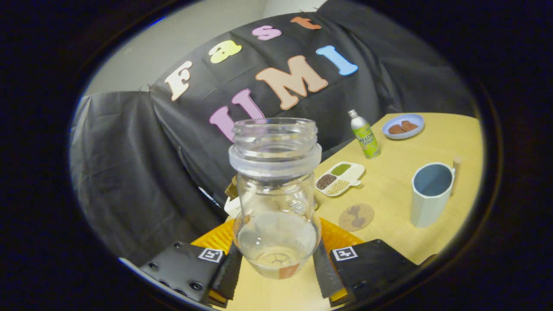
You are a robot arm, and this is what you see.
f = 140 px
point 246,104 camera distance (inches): 28.4
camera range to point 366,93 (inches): 27.1
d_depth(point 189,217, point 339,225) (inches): 10.0
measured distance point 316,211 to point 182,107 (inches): 38.3
